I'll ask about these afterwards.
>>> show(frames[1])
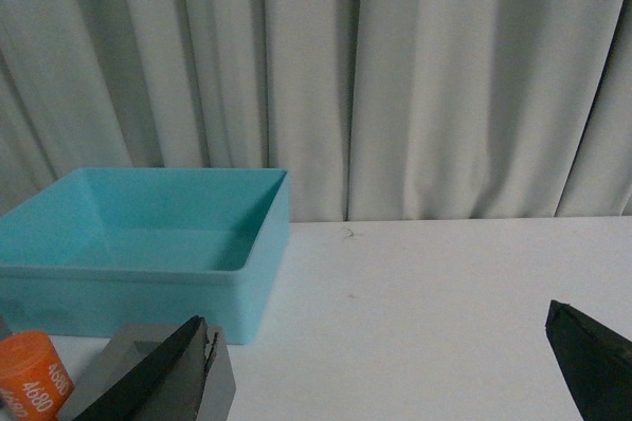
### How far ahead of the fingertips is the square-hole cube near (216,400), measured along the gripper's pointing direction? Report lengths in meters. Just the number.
0.153

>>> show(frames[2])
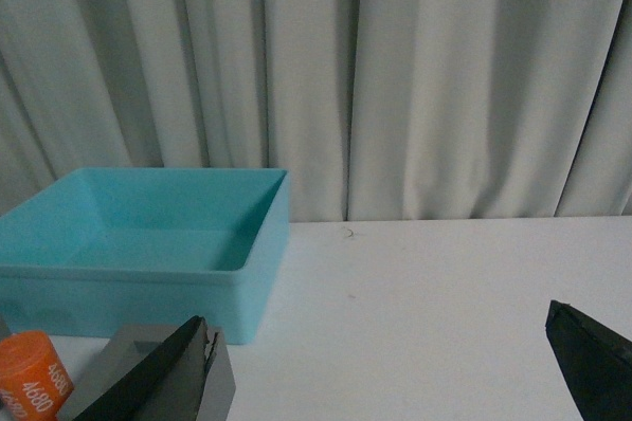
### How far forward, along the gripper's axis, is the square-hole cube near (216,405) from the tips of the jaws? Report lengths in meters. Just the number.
0.151

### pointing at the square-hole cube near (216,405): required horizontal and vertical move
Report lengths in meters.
left: 0.100 / down: 0.236

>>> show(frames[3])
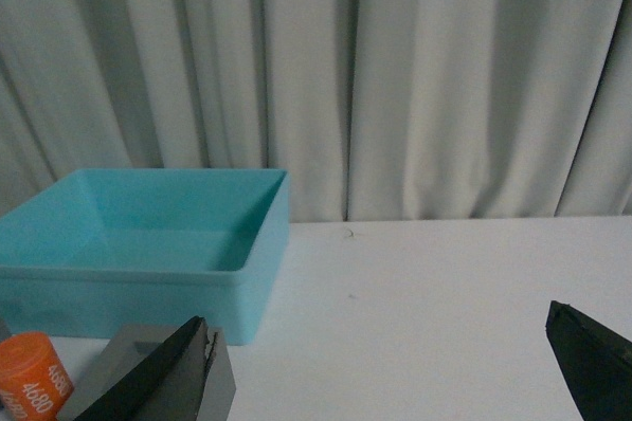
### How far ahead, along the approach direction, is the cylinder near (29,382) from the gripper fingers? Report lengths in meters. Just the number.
0.147

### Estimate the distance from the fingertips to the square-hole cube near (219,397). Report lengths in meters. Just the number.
0.302

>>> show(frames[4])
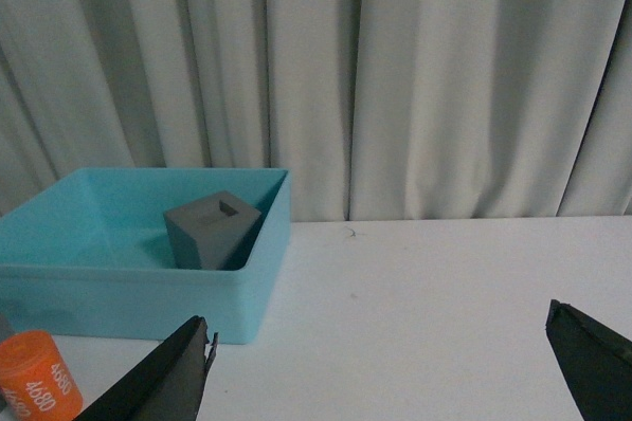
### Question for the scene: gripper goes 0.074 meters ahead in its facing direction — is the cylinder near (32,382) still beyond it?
yes

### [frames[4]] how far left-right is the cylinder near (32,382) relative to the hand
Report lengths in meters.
left: 0.243

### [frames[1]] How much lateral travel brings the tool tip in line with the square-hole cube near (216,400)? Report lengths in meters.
left: 0.100

